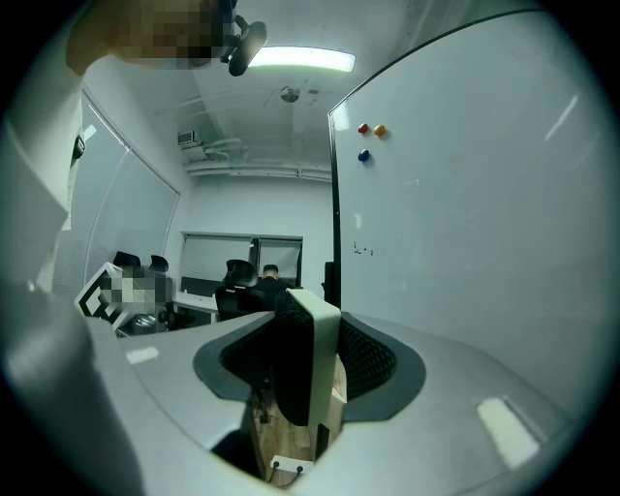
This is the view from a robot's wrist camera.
Along the viewing direction, how far away is the eraser at (308, 368), in centimeters? Digits only. 7.2
What's the camera's distance to the point at (294, 136), in centimeters? Digits only. 218.8
Answer this for the image: the point at (196, 303) closer to the camera than the point at (354, 232)? no
How far does the point at (411, 299) lie from the point of view of this shot, in centimeters? Digits only. 18.3
Can you see whether the point at (249, 234) or the point at (391, 165) is farther from the camera? point at (249, 234)
the point at (446, 260) further than 35 centimetres from cam no
How distant is the eraser at (308, 368) from the point at (249, 234), in centimeters? Digits only. 238.1
